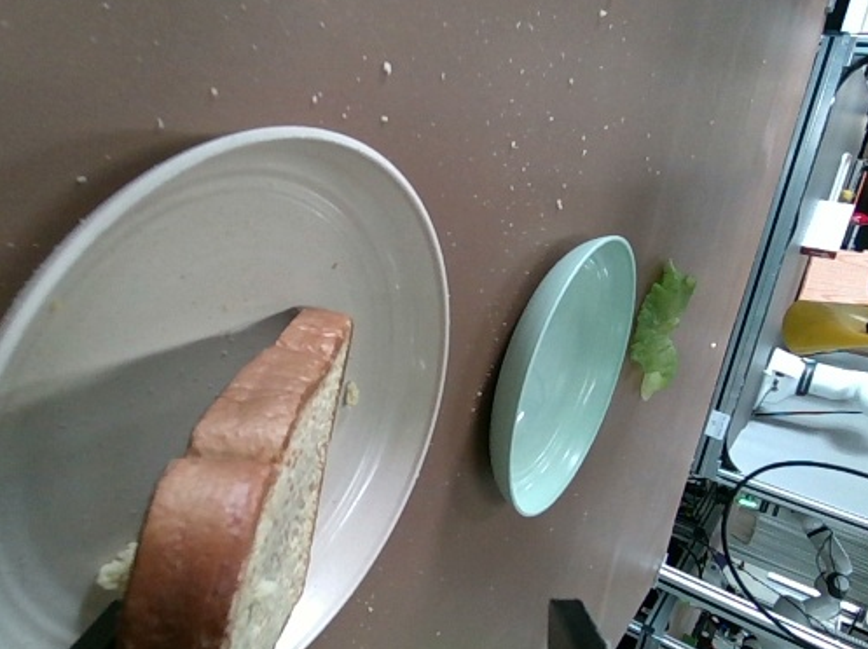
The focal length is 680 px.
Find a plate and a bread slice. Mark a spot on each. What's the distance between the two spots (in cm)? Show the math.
Plate: pixel (559, 368), depth ≈ 50.0 cm
Bread slice: pixel (222, 555), depth ≈ 11.0 cm
Gap in the image plane ≈ 15.2 cm
Depth gap = 50.0 − 11.0 = 39.0 cm
Total distance = √(gap in the image plane² + depth gap²) = √(15.2² + 39.0²) = 41.9 cm
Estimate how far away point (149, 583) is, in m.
0.109
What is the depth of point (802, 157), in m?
1.821
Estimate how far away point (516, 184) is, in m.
0.364
